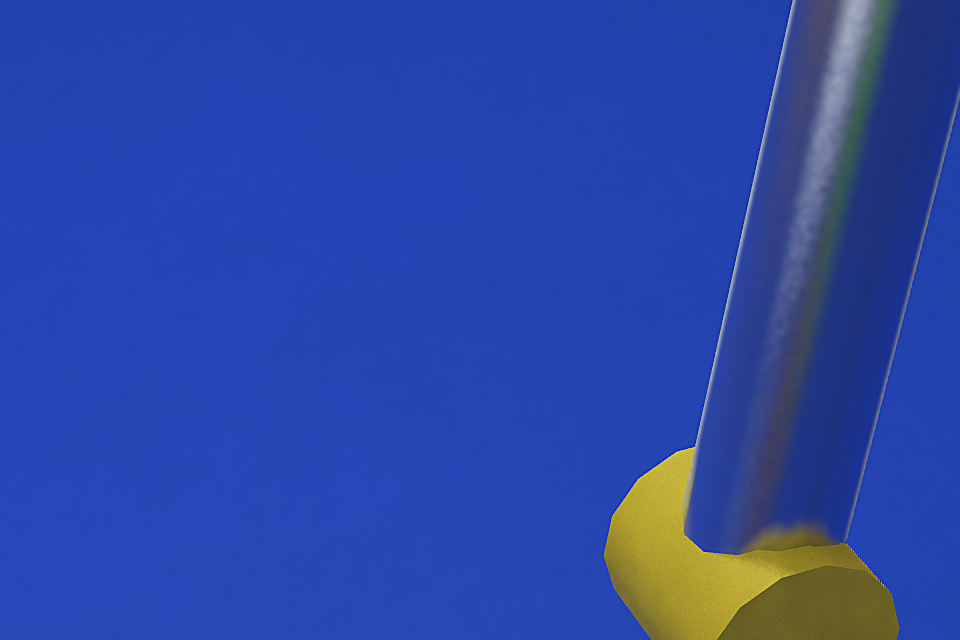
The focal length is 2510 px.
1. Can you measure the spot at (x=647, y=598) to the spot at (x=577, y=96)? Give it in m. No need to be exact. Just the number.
0.58
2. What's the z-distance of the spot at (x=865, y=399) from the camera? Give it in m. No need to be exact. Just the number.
0.63
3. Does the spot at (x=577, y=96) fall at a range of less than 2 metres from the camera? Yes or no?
Yes
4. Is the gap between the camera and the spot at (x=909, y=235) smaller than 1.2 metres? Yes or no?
Yes
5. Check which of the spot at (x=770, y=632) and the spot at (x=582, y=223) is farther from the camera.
spot at (x=582, y=223)
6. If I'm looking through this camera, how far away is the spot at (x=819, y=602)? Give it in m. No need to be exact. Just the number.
0.64
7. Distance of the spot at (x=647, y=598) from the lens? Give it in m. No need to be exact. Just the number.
0.67
